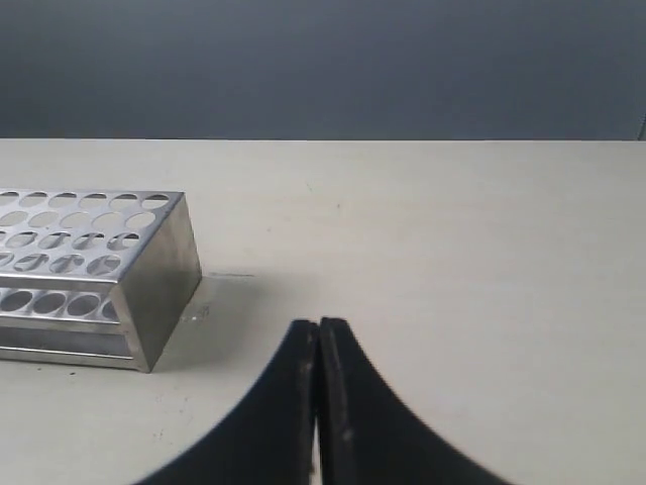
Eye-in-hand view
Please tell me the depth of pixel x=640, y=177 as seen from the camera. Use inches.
approximately 21.9 in
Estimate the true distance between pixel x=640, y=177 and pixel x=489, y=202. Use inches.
approximately 7.1 in
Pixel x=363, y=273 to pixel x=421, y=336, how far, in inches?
approximately 3.4 in
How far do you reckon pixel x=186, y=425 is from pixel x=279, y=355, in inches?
approximately 10.2 in
